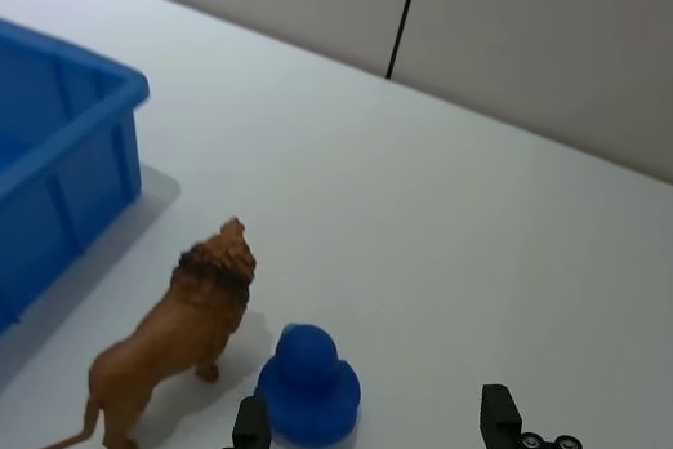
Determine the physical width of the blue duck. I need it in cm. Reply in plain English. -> I'd say 4.7 cm.
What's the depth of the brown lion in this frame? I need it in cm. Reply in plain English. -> Roughly 20.3 cm.
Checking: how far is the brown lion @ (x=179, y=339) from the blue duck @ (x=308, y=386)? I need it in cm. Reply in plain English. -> I'd say 5.7 cm.
